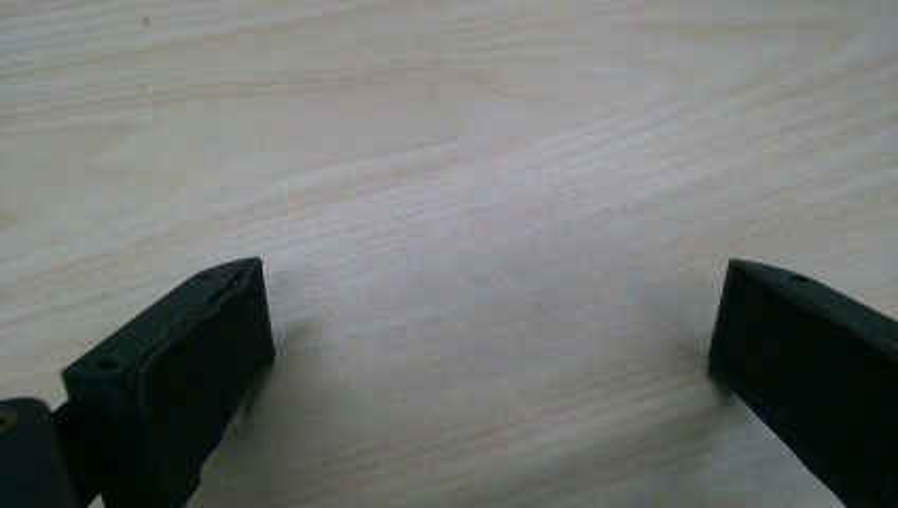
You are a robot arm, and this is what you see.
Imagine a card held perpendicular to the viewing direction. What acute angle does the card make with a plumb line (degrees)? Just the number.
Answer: 64
